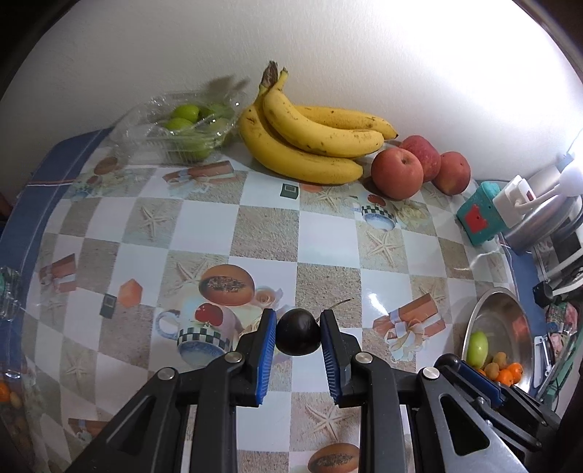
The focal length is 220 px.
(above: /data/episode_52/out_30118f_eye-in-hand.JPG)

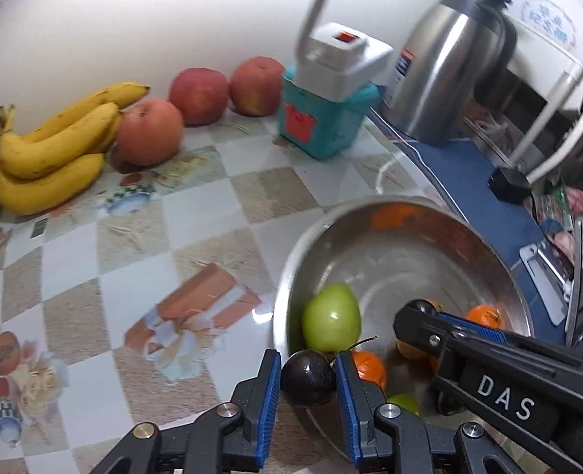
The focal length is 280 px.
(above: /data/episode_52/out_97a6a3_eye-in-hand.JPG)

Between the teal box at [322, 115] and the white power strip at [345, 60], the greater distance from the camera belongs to the teal box.
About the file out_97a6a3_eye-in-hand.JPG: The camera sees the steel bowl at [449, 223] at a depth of 0.234 m.
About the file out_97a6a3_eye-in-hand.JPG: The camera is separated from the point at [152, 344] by 0.167 m.
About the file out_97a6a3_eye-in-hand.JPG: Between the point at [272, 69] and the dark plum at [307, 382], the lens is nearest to the dark plum at [307, 382].
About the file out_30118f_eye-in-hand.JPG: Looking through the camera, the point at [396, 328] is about 0.210 m away.
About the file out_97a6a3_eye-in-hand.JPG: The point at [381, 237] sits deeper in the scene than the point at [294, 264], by 0.054 m.
